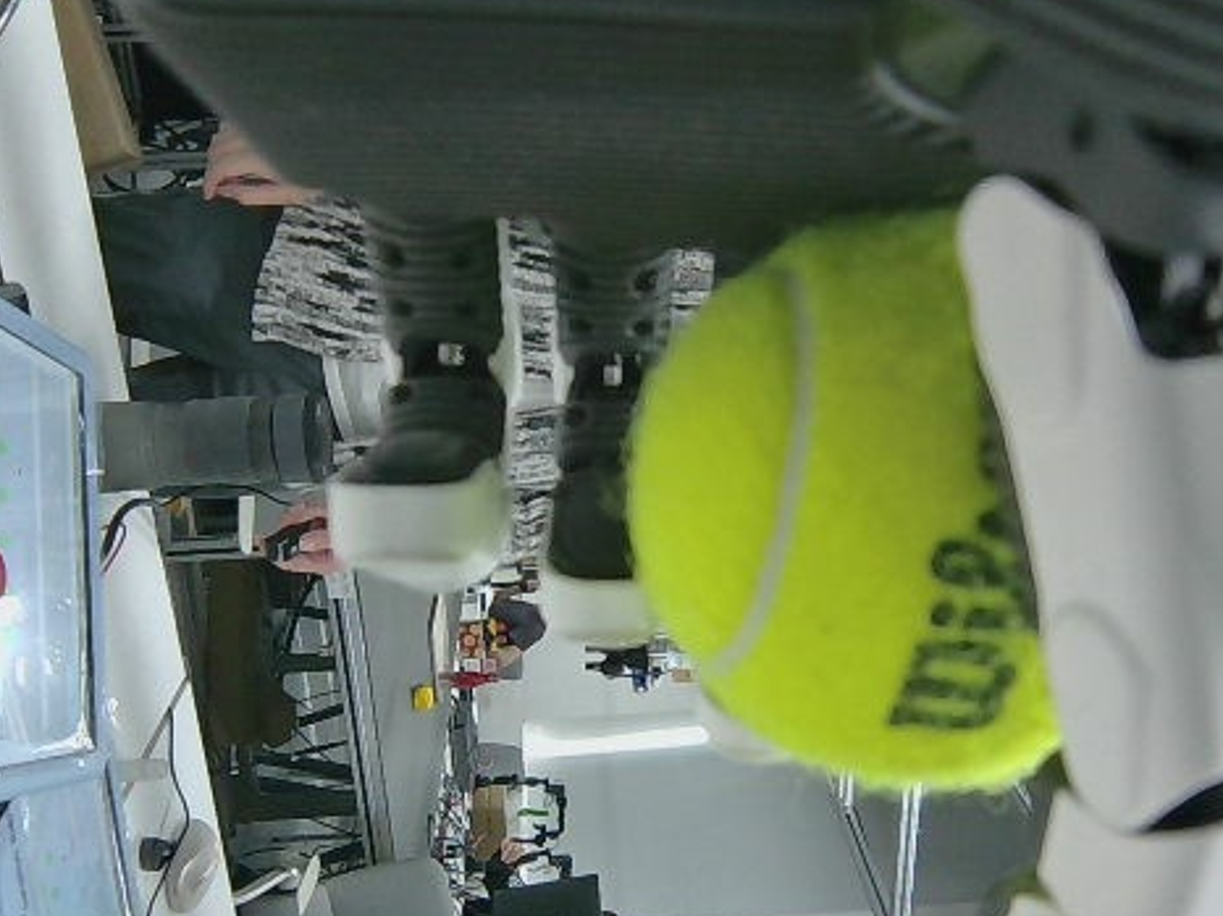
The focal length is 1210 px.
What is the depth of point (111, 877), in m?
1.003
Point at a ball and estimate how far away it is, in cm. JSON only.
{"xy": [830, 562], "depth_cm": 10.5}
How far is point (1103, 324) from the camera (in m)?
0.075
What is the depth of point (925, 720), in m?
0.112
